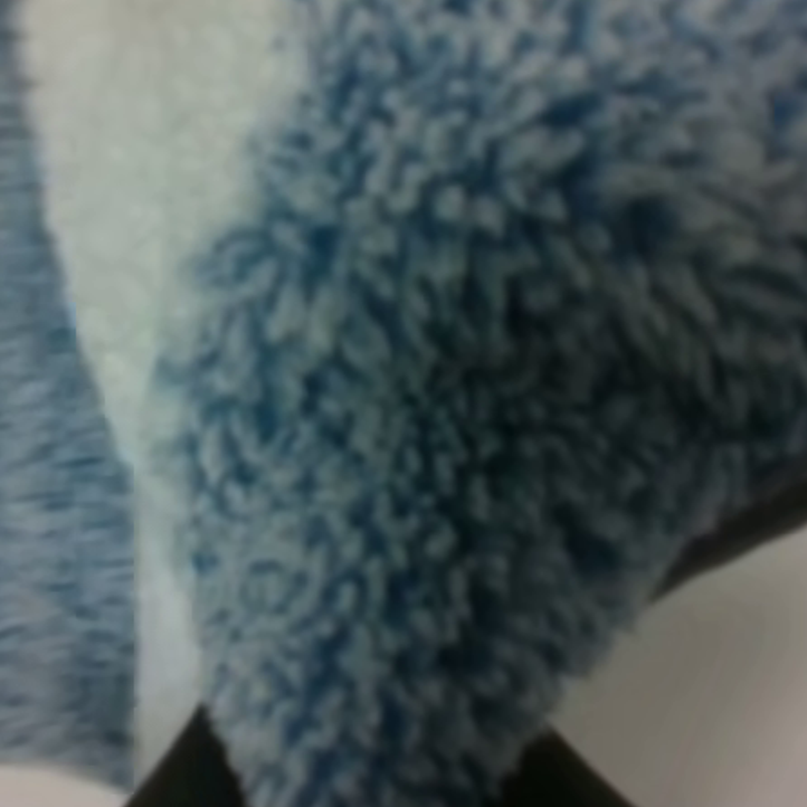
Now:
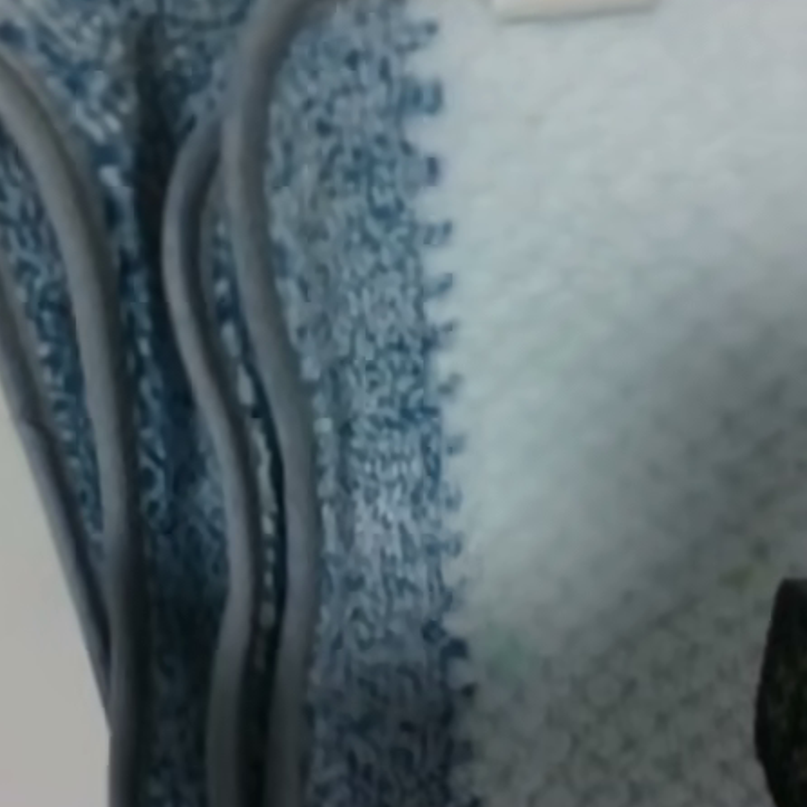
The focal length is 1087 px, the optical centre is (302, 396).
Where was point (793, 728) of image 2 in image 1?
on the gripper
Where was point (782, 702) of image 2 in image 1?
on the gripper
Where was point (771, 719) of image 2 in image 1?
on the gripper
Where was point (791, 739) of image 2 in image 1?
on the gripper
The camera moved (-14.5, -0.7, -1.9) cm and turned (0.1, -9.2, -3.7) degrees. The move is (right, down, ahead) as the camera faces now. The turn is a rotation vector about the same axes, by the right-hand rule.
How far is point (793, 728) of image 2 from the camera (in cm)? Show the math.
In image 1: it moves with the camera, so can't triangulate
Estimated depth ≈ 11.2 cm
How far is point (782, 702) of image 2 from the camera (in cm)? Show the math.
In image 1: it moves with the camera, so can't triangulate
Estimated depth ≈ 11.5 cm
